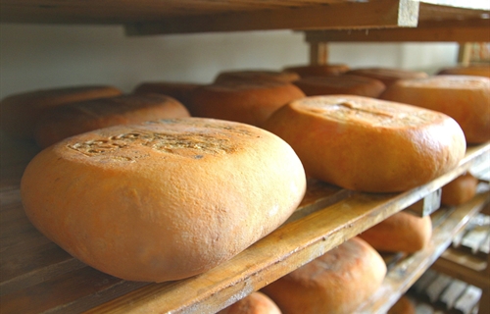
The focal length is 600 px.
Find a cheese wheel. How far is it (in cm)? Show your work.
Position in the image: (162, 194)
Endpoints: (24, 206), (305, 183)
Span in pixels = sqrt((305 - 24)^2 + (206 - 183)^2) = 282 px
Actual span ≈ 27.0 cm
Depth = focal length * actual span / span in pixels = 600 * 27.0 / 282 = 57.4 cm
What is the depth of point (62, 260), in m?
0.62
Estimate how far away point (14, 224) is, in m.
0.69
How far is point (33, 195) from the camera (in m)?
0.61
